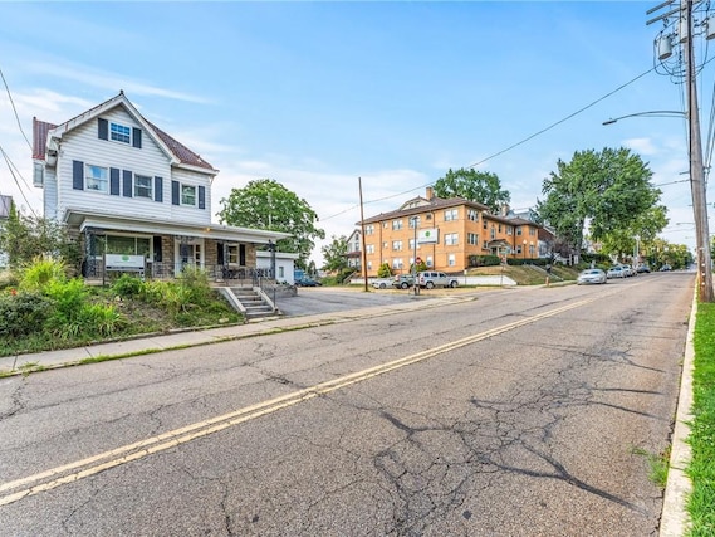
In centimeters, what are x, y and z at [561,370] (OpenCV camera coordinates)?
(340, 170, 612)

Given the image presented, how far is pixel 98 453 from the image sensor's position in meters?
3.62

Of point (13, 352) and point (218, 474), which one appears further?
point (13, 352)

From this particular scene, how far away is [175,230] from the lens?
1753cm

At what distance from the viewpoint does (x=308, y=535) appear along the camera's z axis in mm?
2398

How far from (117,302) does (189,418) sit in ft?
29.5

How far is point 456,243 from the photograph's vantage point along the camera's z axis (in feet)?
140

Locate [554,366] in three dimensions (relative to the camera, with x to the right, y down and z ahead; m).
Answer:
(3.42, 1.70, 6.34)

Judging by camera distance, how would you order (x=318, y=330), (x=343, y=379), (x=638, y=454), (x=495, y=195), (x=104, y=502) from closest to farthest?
(x=104, y=502), (x=638, y=454), (x=343, y=379), (x=318, y=330), (x=495, y=195)

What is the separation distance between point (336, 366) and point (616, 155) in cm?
5401

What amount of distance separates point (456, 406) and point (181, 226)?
1670 centimetres

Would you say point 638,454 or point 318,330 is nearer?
point 638,454

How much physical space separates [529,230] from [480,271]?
17.5 m

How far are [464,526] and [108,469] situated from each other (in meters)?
3.06

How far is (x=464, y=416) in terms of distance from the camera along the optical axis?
4.26m

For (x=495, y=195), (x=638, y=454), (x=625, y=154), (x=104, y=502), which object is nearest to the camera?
(x=104, y=502)

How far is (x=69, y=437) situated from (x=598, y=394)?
651 cm

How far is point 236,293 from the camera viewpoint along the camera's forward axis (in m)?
15.1

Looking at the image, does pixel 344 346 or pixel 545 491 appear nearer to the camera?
pixel 545 491

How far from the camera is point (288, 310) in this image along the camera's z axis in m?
16.2

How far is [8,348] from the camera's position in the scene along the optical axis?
826 cm

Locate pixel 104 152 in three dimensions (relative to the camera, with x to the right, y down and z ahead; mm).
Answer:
(-12395, -5678, 18189)

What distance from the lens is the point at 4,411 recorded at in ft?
16.1
